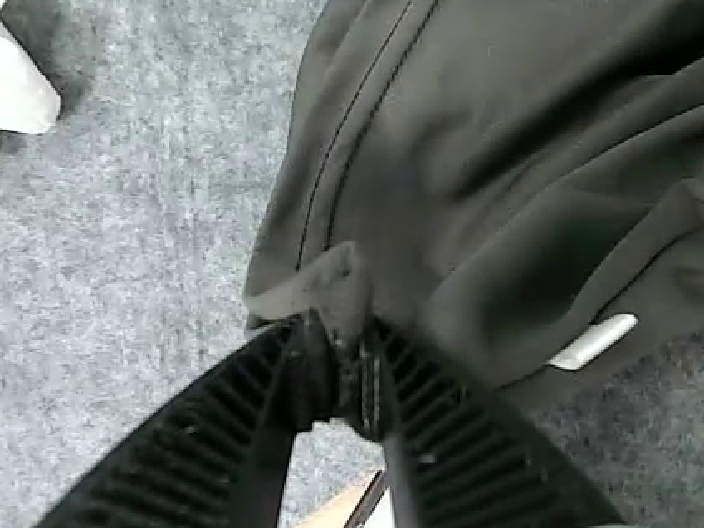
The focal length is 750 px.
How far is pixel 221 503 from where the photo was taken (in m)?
0.090

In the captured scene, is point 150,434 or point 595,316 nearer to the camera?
point 150,434

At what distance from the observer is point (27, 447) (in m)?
0.262

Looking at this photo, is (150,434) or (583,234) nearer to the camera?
(150,434)

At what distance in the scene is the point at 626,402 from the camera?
231mm

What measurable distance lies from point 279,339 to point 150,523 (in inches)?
1.70

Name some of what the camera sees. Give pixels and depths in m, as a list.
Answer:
- small pale label (595,344): 0.185 m

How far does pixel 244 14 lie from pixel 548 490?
171 mm

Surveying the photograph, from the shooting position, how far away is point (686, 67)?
0.184 metres

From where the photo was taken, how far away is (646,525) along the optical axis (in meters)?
0.240

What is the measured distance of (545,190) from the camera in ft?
0.604

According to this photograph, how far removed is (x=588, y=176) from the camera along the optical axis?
183 mm

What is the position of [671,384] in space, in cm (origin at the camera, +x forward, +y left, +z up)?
(22.9, -9.6, -3.6)

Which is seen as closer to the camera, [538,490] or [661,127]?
[538,490]

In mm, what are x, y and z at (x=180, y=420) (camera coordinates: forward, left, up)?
(102, 23, -21)

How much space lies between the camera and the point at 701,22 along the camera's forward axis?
180 mm

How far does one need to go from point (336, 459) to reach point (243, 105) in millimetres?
114

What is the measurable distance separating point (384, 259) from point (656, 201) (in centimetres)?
7.0
